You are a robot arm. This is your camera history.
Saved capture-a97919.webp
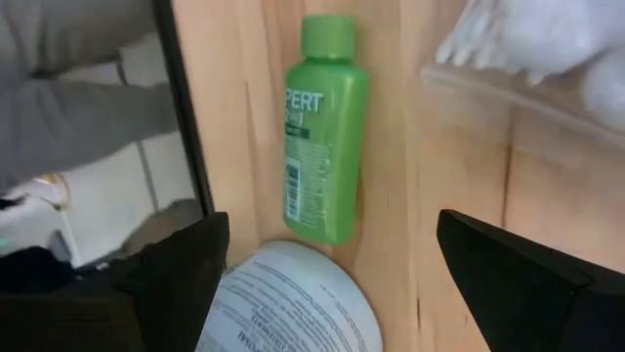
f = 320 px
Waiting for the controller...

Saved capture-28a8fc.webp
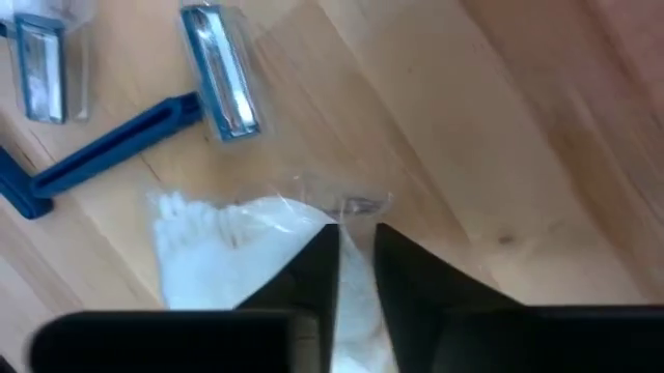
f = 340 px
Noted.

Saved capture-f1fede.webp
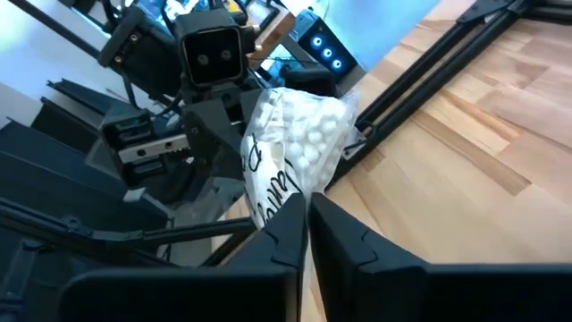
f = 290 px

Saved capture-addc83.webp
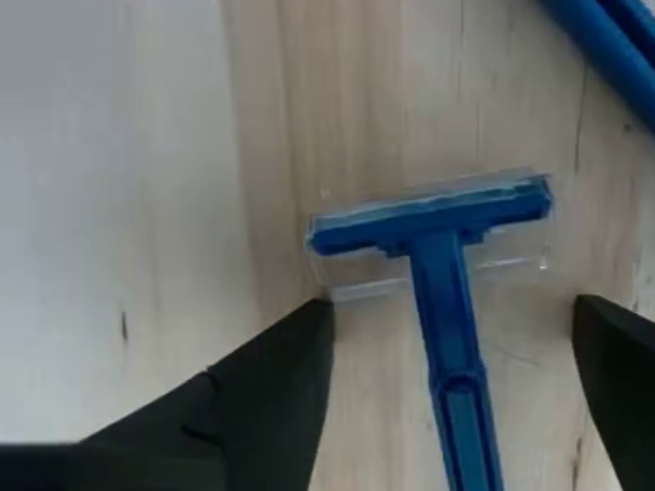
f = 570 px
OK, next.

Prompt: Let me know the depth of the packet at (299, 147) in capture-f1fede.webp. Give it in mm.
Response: 123 mm

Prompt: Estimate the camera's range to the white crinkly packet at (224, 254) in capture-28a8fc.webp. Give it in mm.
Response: 118 mm

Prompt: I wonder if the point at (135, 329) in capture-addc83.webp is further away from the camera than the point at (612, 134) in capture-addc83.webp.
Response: yes

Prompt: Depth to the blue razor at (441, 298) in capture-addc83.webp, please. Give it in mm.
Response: 88 mm

